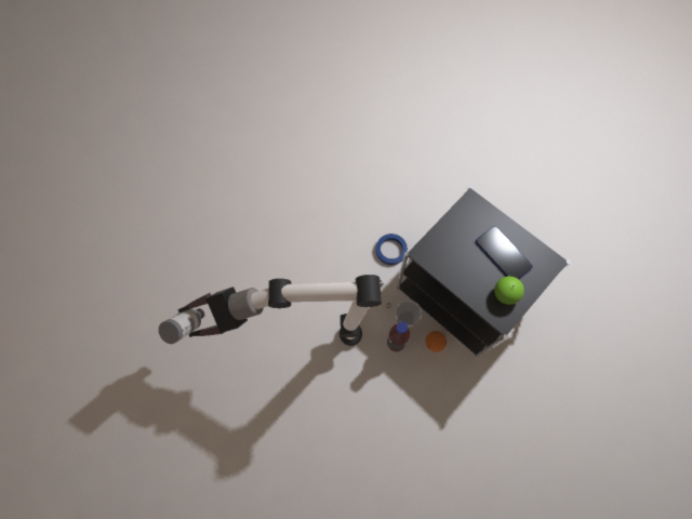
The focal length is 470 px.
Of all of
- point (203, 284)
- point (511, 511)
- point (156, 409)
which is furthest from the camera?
point (203, 284)

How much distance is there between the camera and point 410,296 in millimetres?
1543

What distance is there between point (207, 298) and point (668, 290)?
4.751ft

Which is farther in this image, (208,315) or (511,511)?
(208,315)

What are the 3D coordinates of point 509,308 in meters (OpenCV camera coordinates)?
(0.421, 0.127, 1.208)

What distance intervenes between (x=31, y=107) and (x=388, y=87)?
142.1 centimetres

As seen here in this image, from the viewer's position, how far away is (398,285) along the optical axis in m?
1.526

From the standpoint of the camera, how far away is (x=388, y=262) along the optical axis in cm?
157.2

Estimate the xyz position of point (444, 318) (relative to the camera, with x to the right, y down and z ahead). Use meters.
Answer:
(0.319, 0.190, 1.515)

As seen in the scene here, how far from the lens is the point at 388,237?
5.259ft

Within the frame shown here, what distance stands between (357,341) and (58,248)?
3.617 feet

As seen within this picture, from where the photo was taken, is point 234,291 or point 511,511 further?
point 511,511

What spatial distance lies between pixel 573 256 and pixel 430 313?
52.9 centimetres

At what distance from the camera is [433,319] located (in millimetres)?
1524

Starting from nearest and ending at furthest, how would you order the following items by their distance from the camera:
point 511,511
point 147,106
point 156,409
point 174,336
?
point 174,336, point 511,511, point 156,409, point 147,106

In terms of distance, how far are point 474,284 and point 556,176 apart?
0.721 m

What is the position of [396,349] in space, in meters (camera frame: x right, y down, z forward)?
(0.156, 0.280, 1.457)

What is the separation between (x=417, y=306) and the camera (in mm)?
1444

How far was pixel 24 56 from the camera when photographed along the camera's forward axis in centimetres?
196.2

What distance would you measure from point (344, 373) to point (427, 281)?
1.281 ft

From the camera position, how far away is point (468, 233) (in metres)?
1.284

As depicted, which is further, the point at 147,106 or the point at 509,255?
the point at 147,106

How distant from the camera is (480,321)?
135.3cm
